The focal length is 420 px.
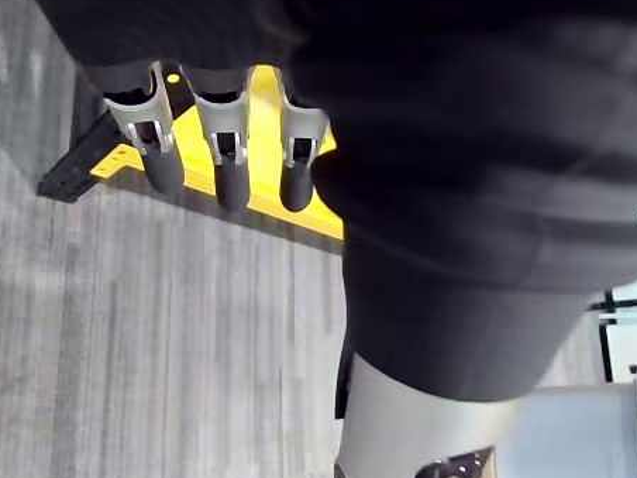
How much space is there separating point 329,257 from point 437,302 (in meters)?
0.880

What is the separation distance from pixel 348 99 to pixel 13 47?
0.685 meters

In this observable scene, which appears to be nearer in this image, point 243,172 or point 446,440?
point 446,440

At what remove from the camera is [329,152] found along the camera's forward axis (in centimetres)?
7.5

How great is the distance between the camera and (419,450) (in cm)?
8.8

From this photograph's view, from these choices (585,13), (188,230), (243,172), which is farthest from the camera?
(188,230)

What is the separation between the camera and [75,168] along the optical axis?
1.773 feet

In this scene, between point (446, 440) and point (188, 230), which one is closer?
point (446, 440)

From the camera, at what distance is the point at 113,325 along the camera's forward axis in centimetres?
59.1

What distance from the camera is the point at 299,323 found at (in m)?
0.845

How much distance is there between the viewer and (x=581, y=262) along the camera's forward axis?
6.2cm

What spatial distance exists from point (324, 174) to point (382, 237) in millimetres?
16

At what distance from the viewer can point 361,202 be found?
0.068 meters

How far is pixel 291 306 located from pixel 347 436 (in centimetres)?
74.3

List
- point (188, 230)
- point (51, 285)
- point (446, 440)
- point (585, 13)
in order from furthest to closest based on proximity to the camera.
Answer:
point (188, 230), point (51, 285), point (446, 440), point (585, 13)

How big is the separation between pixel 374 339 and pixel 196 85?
86mm

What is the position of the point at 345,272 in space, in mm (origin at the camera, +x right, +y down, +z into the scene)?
(5, 6, 79)

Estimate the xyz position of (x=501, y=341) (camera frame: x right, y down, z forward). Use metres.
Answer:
(0.029, 0.017, 0.068)

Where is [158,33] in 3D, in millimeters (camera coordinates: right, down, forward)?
(-27, -35, 75)

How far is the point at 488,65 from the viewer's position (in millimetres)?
53

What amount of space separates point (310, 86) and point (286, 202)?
11.0 centimetres

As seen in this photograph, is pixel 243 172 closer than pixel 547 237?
No

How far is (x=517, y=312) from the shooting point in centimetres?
6.5
